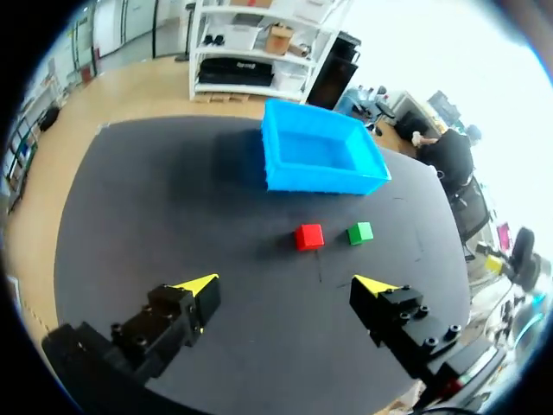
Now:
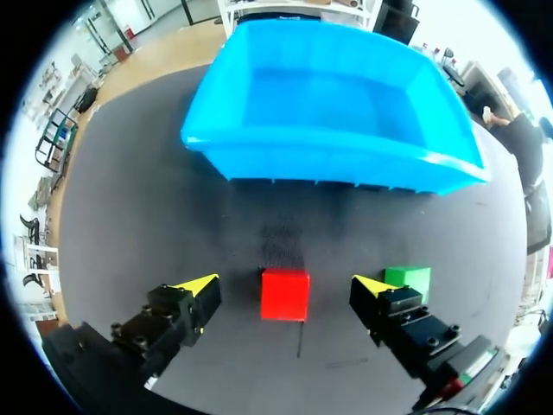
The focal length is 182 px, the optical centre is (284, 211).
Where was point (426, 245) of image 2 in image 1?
[365, 218]
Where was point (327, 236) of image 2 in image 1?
[318, 215]
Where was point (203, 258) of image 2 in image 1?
[259, 232]
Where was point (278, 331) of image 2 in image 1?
[307, 266]
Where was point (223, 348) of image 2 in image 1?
[278, 288]
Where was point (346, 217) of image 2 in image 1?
[324, 207]
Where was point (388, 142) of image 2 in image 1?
[342, 170]
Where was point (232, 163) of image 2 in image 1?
[279, 180]
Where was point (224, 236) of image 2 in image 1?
[270, 219]
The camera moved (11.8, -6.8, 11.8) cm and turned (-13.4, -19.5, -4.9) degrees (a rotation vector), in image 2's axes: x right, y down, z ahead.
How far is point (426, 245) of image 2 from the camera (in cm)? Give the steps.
Same point in image 1: (365, 218)
Lens distortion: too large to triangulate
Estimated depth ≈ 13.1 cm
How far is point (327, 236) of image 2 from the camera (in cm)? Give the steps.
Same point in image 1: (318, 215)
Lens distortion: small
Without the rotation = (318, 215) rotated by (13.4, 19.5, 4.9) degrees = (393, 175)
Shift in x = 393 − 327 = 66 px
Pixels from centre = 393 − 284 = 109 px
Depth = (focal length × move right − pixels from centre × move ahead) / shift = (182 × 11.8 − 109 × 11.8) / 66 = (2147.6 − 1286.2) / 66 = 861.4 / 66 = 13.1 cm
